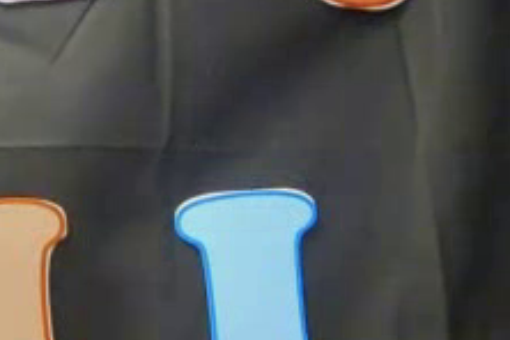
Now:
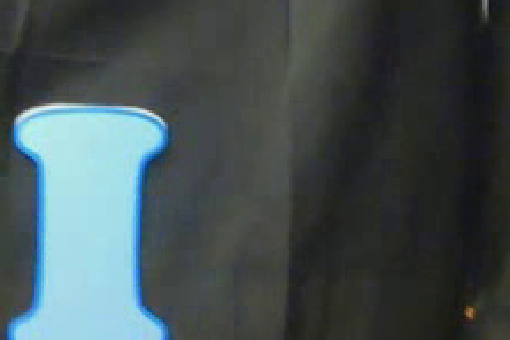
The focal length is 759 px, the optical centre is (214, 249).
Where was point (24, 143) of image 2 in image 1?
[185, 232]
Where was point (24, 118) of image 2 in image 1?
[182, 208]
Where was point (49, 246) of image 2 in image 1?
[221, 325]
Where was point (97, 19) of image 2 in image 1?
[235, 108]
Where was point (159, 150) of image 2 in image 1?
[311, 224]
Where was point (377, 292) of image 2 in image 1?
out of view
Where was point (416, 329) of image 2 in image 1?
out of view
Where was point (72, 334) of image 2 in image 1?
out of view
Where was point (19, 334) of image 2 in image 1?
out of view
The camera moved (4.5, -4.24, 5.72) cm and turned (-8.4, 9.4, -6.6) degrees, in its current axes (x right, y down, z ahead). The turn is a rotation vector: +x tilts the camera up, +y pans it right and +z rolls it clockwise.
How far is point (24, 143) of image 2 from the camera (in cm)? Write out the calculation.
In image 1: (185, 232)
Lens distortion: too large to triangulate
Depth by eye: about 83.9 cm
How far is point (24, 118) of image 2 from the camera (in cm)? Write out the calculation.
In image 1: (182, 208)
Lens distortion: too large to triangulate
Depth by eye: about 84.0 cm
